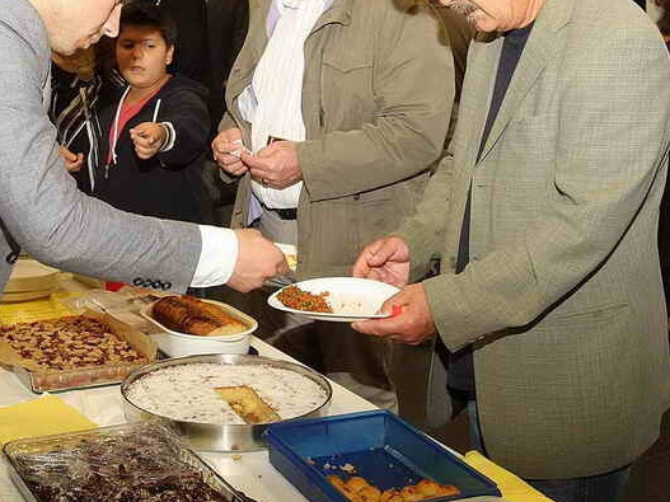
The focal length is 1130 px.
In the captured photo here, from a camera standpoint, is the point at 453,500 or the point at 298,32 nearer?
the point at 453,500

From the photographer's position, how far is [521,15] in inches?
73.4

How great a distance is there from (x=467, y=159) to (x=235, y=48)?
18.2 feet

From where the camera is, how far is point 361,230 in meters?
2.81

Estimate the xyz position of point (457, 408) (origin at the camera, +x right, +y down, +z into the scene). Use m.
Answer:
(0.23, 0.30, 2.18)

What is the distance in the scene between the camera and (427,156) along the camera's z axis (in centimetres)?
274

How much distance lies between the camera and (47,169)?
60.4 inches

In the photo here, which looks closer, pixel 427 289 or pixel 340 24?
pixel 427 289

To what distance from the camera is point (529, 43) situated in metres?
1.82

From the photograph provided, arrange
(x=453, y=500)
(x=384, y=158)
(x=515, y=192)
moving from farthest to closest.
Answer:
1. (x=384, y=158)
2. (x=515, y=192)
3. (x=453, y=500)

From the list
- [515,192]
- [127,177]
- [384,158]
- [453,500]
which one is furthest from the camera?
[127,177]

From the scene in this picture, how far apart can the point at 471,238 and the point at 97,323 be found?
3.03 ft

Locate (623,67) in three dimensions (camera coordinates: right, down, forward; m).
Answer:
(0.44, -0.28, 1.73)

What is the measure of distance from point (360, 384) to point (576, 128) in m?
1.37

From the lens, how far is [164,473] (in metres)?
1.65

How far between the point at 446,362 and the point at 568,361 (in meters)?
0.30

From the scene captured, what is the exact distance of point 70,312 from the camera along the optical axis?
259cm

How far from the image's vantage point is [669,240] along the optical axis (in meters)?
4.88

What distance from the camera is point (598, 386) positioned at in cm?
189

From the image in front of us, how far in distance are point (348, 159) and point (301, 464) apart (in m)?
1.11

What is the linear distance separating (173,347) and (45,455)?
1.97 feet

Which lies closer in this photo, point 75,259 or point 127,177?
point 75,259

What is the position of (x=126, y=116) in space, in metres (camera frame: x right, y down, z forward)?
(-0.62, -0.40, 3.32)
